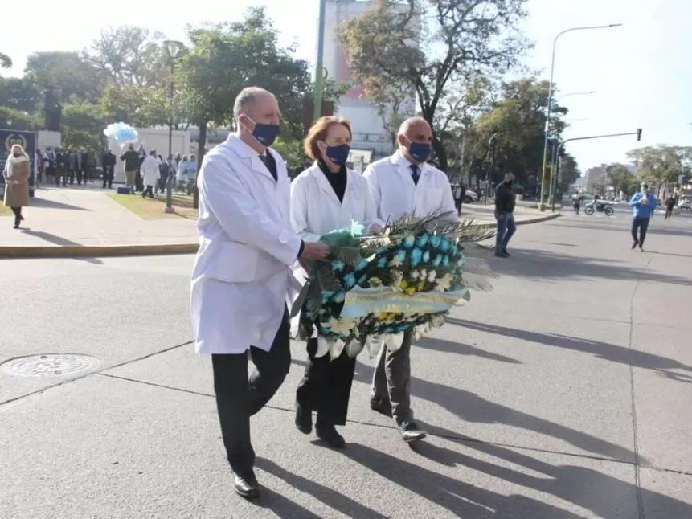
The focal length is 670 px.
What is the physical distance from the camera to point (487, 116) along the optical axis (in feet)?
172

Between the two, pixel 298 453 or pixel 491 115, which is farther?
pixel 491 115

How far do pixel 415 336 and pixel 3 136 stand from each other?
19.3 m

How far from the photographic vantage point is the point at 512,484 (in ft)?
11.7

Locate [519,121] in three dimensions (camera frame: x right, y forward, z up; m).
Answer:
(13.38, 51.93, 10.62)

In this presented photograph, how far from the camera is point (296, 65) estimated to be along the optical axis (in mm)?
20435

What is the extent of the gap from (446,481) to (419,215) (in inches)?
59.3

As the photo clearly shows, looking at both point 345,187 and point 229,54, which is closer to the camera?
point 345,187

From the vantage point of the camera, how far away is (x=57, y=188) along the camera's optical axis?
2587 cm

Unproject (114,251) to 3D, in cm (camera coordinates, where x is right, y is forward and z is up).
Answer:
(-401, 1166, 13)

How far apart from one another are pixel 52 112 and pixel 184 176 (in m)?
8.71

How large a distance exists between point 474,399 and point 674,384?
1893 millimetres

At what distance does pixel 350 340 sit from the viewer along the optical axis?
11.5 ft

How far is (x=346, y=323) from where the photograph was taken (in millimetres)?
3395

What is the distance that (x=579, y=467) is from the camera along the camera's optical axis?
3.83 meters

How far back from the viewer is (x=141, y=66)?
224ft

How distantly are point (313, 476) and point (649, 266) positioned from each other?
13.0 meters

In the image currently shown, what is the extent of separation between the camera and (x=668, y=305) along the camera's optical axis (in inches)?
376

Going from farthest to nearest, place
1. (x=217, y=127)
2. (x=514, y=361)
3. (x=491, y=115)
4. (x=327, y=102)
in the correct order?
1. (x=491, y=115)
2. (x=217, y=127)
3. (x=327, y=102)
4. (x=514, y=361)

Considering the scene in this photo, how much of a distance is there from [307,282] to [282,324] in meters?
0.25

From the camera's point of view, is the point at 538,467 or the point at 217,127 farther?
the point at 217,127

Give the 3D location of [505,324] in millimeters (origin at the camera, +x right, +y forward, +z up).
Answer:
(1788, 7535, -732)

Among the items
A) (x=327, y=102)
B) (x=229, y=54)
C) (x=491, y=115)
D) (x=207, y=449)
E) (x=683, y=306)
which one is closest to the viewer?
(x=207, y=449)
